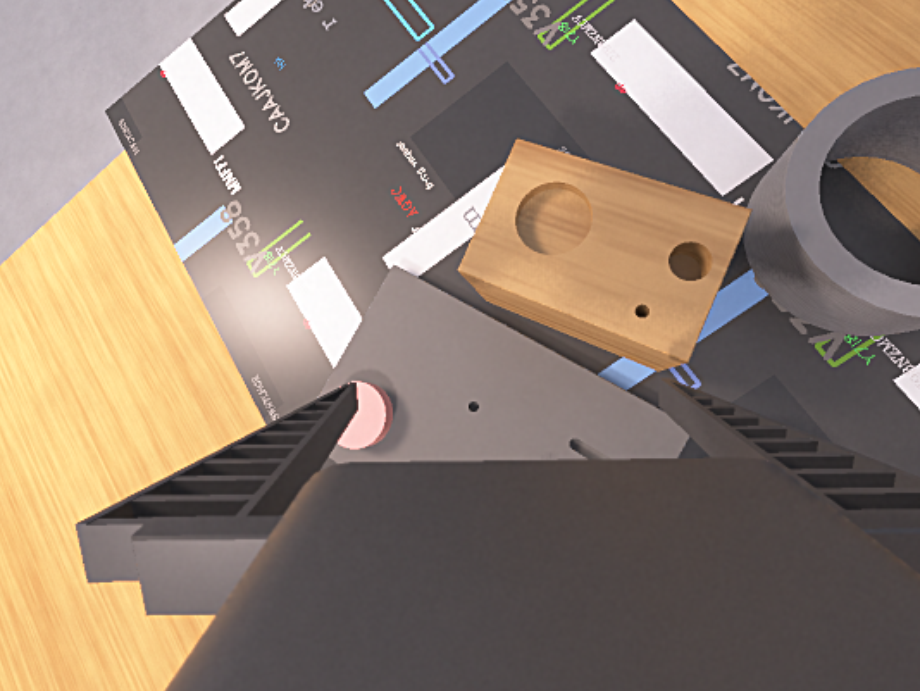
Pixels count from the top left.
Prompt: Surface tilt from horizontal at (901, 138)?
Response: Roughly 90 deg.

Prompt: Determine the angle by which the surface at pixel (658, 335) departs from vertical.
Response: Roughly 90 deg.

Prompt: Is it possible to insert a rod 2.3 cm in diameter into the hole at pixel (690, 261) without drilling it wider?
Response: Nope.

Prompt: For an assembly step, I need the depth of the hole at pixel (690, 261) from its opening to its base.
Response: Roughly 1.6 cm.

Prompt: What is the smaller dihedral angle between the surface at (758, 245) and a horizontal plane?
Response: Roughly 90 deg.

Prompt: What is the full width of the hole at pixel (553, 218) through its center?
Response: Roughly 3.1 cm.

